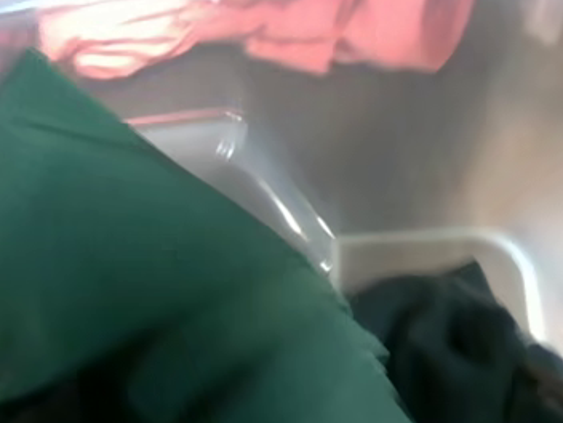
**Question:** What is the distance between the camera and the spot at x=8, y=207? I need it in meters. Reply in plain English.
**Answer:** That's 0.099 m.

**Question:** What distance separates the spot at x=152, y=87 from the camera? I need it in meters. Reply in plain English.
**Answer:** 0.246 m, roughly.

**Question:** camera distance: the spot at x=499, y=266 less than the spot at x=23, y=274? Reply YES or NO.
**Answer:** NO

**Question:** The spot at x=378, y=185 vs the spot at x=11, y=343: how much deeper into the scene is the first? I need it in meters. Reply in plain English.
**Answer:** Estimated 0.115 m.

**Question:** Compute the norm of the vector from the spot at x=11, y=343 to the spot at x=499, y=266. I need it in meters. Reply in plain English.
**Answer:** Best guess: 0.159 m.

